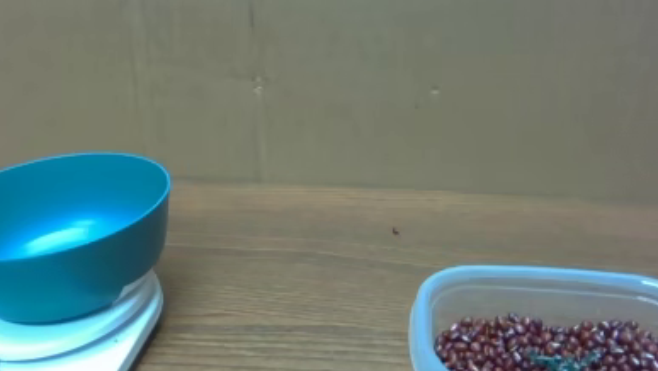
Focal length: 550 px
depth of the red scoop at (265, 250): Not in view.
